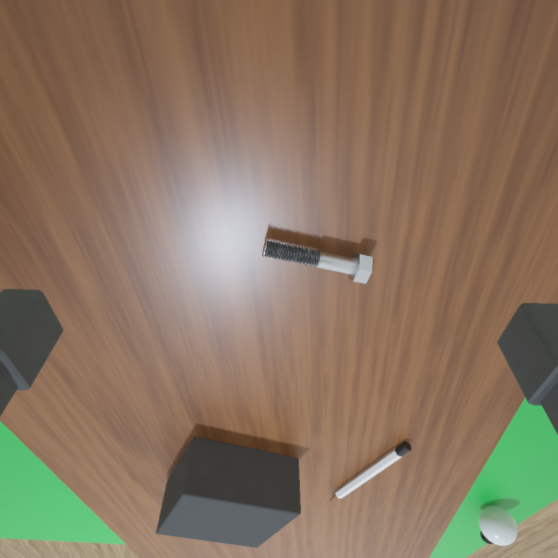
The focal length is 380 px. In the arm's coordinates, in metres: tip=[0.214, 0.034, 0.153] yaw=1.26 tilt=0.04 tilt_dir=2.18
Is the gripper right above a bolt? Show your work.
Bolt: pixel (323, 260)
Where the gripper would land: (279, 165)
Offset right in the picture: about 0.020 m
Offset up in the picture: about -0.040 m
Picture right, in the arm's axes = (cos(yaw), sin(yaw)) = (cos(1.26), sin(1.26)) = (0.306, 0.952)
Picture up, in the arm's axes = (-sin(yaw), cos(yaw)) = (-0.952, 0.306)
Move = offset right * picture right + offset up * picture up = 0.020 * (0.306, 0.952) + (-0.040) * (-0.952, 0.306) = (0.044, 0.007) m
New position = tip + move = (0.214, 0.034) + (0.044, 0.007) = (0.258, 0.041) m
Length of the move = sqrt(0.044^2 + 0.007^2) = 0.045 m
Lined up (within 0.02 m)? 0.045 >= 0.02, so no
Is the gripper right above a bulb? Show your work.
Bulb: pixel (497, 526)
Where the gripper would land: (279, 165)
Offset right in the picture: about 0.207 m
Offset up in the picture: about -0.334 m
Picture right, in the arm's axes = (cos(yaw), sin(yaw)) = (cos(1.26), sin(1.26)) = (0.306, 0.952)
Picture up, in the arm's axes = (-sin(yaw), cos(yaw)) = (-0.952, 0.306)
Move = offset right * picture right + offset up * picture up = 0.207 * (0.306, 0.952) + (-0.334) * (-0.952, 0.306) = (0.381, 0.095) m
New position = tip + move = (0.214, 0.034) + (0.381, 0.095) = (0.595, 0.129) m
Length of the move = sqrt(0.381^2 + 0.095^2) = 0.393 m
Lined up (within 0.02 m)? 0.393 >= 0.02, so no
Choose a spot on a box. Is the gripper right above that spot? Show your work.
Box: pixel (229, 494)
Where the gripper would land: (279, 165)
Offset right in the picture: about -0.031 m
Offset up in the picture: about -0.224 m
Picture right, in the arm's axes = (cos(yaw), sin(yaw)) = (cos(1.26), sin(1.26)) = (0.306, 0.952)
Picture up, in the arm's axes = (-sin(yaw), cos(yaw)) = (-0.952, 0.306)
Move = offset right * picture right + offset up * picture up = -0.031 * (0.306, 0.952) + (-0.224) * (-0.952, 0.306) = (0.204, -0.098) m
New position = tip + move = (0.214, 0.034) + (0.204, -0.098) = (0.418, -0.064) m
Length of the move = sqrt(0.204^2 + (-0.098)^2) = 0.226 m
Lined up (within 0.02 m)? 0.226 >= 0.02, so no
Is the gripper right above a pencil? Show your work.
Pencil: pixel (373, 469)
Where the gripper would land: (279, 165)
Offset right in the picture: about 0.080 m
Offset up in the picture: about -0.254 m
Picture right, in the arm's axes = (cos(yaw), sin(yaw)) = (cos(1.26), sin(1.26)) = (0.306, 0.952)
Picture up, in the arm's axes = (-sin(yaw), cos(yaw)) = (-0.952, 0.306)
Move = offset right * picture right + offset up * picture up = 0.080 * (0.306, 0.952) + (-0.254) * (-0.952, 0.306) = (0.266, -0.002) m
New position = tip + move = (0.214, 0.034) + (0.266, -0.002) = (0.480, 0.032) m
Length of the move = sqrt(0.266^2 + (-0.002)^2) = 0.266 m
Lined up (within 0.02 m)? 0.266 >= 0.02, so no
